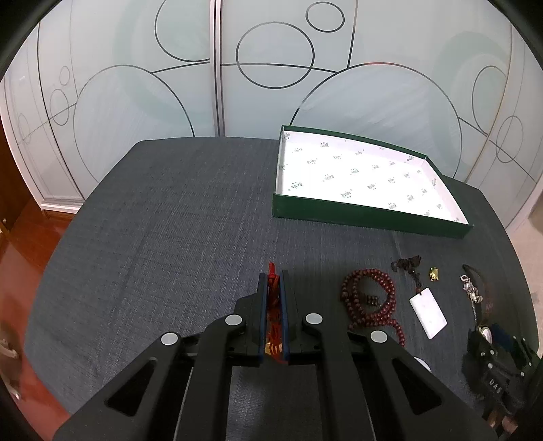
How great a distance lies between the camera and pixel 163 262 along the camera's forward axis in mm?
201

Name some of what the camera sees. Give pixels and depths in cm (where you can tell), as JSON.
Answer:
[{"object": "dark red bead string", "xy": [370, 302]}, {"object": "silver chain", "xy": [471, 291]}, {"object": "red cord bracelet", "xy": [273, 305]}, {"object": "green box", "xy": [370, 176], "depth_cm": 32.6}]

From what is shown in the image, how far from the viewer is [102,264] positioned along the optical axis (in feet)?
0.618

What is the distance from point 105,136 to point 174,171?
409 mm

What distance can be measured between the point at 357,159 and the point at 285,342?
1.225ft

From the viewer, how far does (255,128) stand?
42.8cm

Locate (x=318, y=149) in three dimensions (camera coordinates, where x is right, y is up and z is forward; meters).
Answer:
(0.085, 0.145, 0.370)

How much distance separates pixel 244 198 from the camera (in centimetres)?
27.0

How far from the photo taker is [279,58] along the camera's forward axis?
304mm

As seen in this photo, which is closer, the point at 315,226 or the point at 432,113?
the point at 315,226

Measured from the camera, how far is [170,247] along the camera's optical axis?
21.3cm

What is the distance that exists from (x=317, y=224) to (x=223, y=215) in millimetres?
114

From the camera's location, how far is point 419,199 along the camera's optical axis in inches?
11.78

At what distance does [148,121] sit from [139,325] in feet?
1.588

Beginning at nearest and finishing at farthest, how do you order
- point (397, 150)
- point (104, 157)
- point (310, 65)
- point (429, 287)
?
point (429, 287) < point (310, 65) < point (397, 150) < point (104, 157)

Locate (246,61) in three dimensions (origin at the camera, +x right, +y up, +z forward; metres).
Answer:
(-0.053, 0.324, 0.311)

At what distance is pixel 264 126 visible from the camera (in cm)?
42.4

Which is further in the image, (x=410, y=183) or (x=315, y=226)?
(x=410, y=183)
